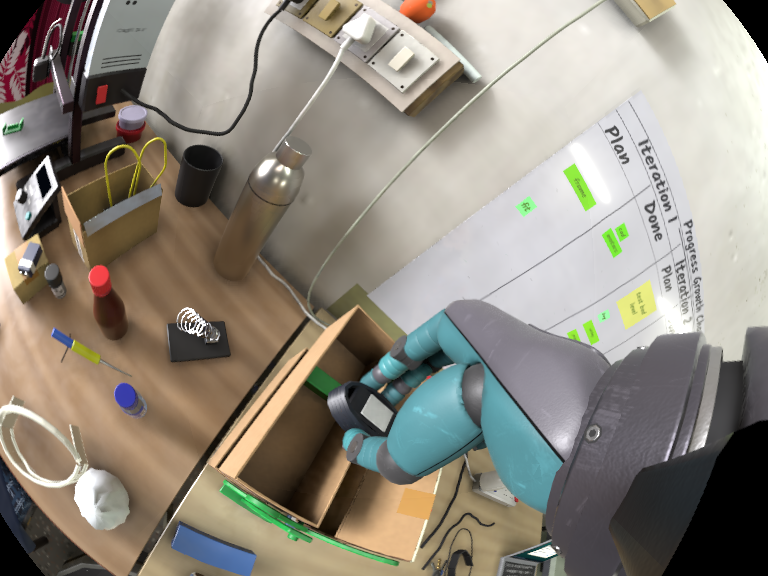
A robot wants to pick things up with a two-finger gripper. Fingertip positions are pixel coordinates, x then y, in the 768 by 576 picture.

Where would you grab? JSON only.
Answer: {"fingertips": [[46, 292], [68, 275]]}

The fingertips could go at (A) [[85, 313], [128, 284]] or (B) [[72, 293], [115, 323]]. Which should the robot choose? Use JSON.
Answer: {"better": "A", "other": "slips"}

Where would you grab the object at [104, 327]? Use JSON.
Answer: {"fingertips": [[87, 302], [120, 288]]}

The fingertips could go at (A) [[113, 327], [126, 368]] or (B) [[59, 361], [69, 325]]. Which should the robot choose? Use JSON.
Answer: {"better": "B", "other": "misses"}

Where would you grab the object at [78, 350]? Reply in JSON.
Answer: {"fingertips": [[85, 334], [96, 378]]}

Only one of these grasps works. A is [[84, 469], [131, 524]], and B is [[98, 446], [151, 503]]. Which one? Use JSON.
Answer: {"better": "A", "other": "misses"}

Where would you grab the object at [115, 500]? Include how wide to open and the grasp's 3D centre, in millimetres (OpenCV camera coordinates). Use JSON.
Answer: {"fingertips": [[81, 472], [123, 528]], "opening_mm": 75, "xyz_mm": [-301, 228, 97]}

